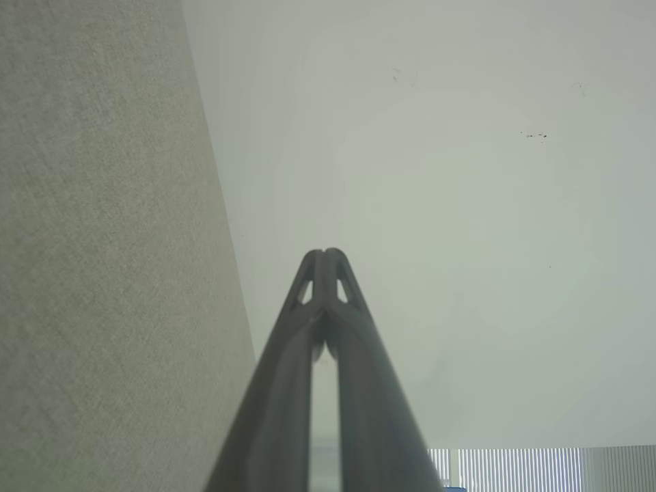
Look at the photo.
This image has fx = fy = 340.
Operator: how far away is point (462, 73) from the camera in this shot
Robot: Approx. 0.500 metres.
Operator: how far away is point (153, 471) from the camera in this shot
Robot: Approx. 0.253 metres.
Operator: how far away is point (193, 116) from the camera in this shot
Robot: Approx. 0.298 metres.
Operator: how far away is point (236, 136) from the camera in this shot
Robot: Approx. 0.570 metres.
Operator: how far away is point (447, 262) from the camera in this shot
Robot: Approx. 0.703 metres.
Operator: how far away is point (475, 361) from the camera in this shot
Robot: Approx. 0.821 metres.
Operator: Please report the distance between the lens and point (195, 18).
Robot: Approx. 0.470 metres.
